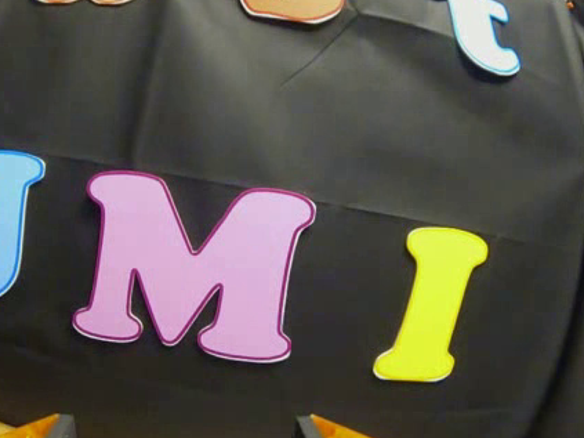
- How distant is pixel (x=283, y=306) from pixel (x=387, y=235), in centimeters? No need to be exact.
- About 21 cm.
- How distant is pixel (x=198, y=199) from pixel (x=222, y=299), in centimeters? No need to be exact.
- About 18 cm.
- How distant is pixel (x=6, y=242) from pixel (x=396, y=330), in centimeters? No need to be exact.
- About 67 cm.
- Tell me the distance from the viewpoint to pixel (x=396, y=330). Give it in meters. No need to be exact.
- The camera is 0.70 m from pixel (x=396, y=330).
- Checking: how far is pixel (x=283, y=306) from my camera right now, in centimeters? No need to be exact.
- It's roughly 68 cm from the lens.
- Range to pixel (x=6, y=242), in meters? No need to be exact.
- I'd estimate 0.60 m.
